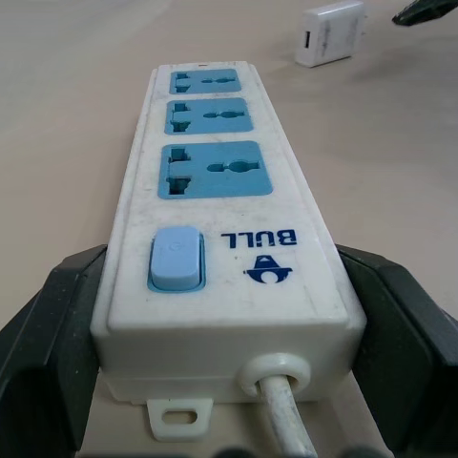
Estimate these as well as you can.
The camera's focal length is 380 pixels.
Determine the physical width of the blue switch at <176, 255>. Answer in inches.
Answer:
approx. 0.4 in
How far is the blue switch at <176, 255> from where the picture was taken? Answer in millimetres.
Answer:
approx. 84 mm
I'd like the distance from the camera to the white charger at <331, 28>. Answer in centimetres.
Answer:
approx. 26.4 cm
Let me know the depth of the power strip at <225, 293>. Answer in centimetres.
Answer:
approx. 7.9 cm
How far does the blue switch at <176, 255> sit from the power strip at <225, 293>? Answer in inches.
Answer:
approx. 0.5 in
